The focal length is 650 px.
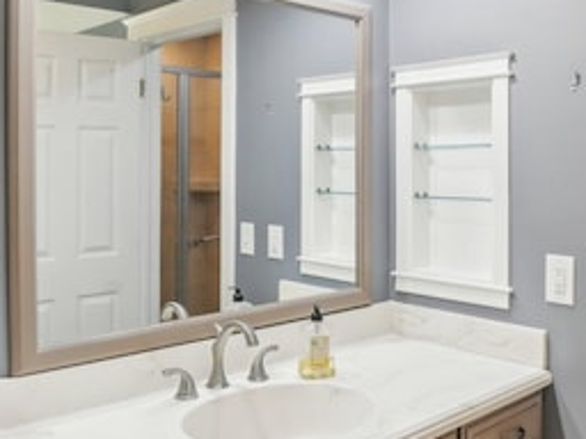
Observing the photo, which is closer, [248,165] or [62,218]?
[62,218]

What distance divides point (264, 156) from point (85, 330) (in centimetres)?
72

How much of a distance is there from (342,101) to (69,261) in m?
0.99

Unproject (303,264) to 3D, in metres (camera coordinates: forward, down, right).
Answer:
(2.02, 0.13, 0.04)

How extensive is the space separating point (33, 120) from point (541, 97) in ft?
4.29

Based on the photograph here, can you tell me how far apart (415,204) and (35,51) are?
123cm

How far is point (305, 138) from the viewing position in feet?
6.70

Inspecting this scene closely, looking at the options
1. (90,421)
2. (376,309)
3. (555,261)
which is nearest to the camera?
(90,421)

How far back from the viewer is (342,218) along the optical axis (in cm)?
210

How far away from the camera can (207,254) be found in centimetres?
182

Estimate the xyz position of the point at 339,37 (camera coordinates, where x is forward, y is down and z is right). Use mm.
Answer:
(2045, -592, 158)

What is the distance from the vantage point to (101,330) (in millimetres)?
1575

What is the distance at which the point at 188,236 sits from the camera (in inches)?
70.2

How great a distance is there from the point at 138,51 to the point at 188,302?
66cm

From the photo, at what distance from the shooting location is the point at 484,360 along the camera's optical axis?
6.24 ft

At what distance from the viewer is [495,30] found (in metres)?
1.86

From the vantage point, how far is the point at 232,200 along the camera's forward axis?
6.26ft

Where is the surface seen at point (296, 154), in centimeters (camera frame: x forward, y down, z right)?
(203, -21, 2)

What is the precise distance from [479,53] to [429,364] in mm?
932

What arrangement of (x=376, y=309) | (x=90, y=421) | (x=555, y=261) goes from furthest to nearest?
(x=376, y=309)
(x=555, y=261)
(x=90, y=421)

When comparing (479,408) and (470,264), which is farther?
(470,264)

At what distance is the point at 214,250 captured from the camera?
184cm
